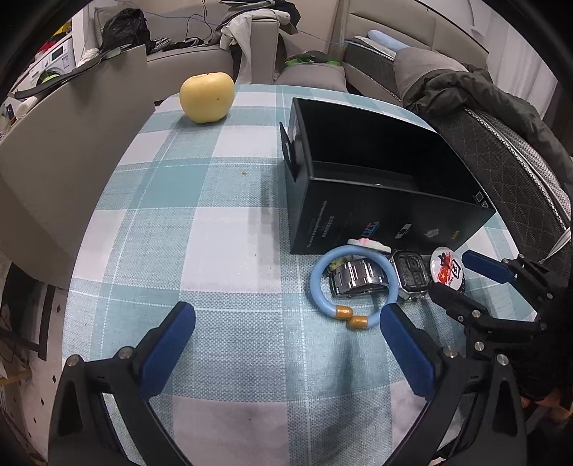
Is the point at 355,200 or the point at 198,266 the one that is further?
the point at 198,266

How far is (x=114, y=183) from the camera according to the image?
18.5 centimetres

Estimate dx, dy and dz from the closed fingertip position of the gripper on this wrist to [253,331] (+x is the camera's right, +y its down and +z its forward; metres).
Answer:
(-0.021, 0.020, 0.000)

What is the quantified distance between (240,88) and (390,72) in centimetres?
96.3

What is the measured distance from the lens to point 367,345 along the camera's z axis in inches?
5.22

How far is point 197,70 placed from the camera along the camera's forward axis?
2.829 feet

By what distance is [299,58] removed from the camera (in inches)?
45.66

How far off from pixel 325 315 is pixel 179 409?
11.6 cm

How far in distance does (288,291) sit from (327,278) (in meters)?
0.030

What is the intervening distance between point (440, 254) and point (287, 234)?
135 mm

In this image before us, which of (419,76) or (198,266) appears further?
(419,76)

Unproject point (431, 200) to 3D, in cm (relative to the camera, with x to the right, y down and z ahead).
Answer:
(9.0, -2.7, 11.3)

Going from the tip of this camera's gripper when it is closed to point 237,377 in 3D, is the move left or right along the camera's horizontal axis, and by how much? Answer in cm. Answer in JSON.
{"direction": "left", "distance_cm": 2.9}

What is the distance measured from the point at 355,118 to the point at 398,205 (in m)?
0.113

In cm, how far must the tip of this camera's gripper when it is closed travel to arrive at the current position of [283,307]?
1.3

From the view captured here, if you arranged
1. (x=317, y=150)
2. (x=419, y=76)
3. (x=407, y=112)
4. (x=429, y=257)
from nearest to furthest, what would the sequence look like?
(x=429, y=257)
(x=317, y=150)
(x=407, y=112)
(x=419, y=76)

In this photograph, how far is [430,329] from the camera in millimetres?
141

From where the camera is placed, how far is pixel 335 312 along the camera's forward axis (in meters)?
0.136

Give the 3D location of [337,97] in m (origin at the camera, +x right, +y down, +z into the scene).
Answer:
(0.104, -0.299, 0.369)

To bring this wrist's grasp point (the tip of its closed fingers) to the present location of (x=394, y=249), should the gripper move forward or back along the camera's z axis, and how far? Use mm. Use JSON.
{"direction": "forward", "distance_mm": 31}

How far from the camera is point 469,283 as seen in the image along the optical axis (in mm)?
168

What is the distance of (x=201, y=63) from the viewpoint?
32.55 inches

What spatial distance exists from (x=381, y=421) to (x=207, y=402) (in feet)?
0.374

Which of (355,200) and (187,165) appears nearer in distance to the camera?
(355,200)

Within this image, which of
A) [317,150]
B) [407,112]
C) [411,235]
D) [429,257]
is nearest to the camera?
[411,235]

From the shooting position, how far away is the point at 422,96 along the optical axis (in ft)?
1.822

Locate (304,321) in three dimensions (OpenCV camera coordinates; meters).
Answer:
(0.012, 0.050, 0.138)
